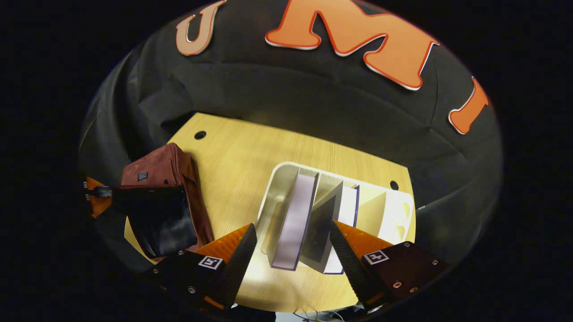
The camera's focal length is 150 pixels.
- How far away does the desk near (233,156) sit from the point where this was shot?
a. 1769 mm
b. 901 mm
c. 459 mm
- c.
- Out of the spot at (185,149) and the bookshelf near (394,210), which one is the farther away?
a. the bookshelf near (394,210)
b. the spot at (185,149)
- b.
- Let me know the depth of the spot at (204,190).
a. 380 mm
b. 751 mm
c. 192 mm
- a.
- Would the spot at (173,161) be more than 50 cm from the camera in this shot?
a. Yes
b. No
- b.
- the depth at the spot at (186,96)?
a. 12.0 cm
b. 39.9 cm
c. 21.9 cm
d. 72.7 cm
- b.
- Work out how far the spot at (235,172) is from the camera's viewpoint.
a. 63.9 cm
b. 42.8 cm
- b.
